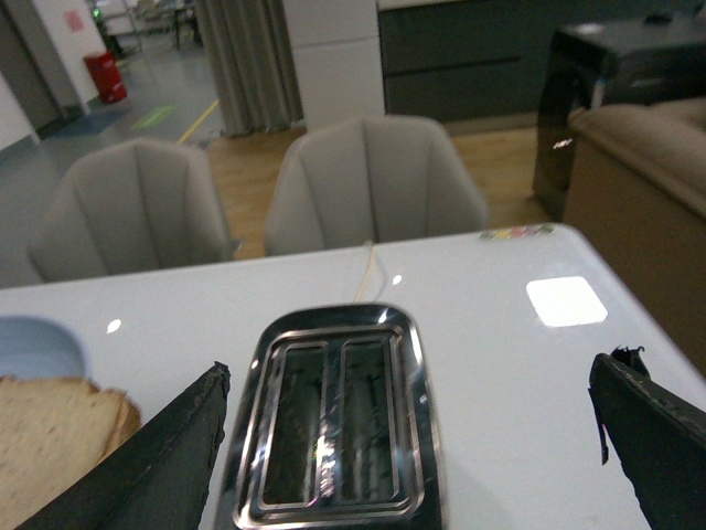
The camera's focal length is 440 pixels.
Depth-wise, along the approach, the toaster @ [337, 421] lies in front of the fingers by 6.1 inches.
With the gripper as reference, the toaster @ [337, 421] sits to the left.
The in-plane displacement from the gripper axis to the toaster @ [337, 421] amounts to 0.9 inches to the left and 7.7 inches down.
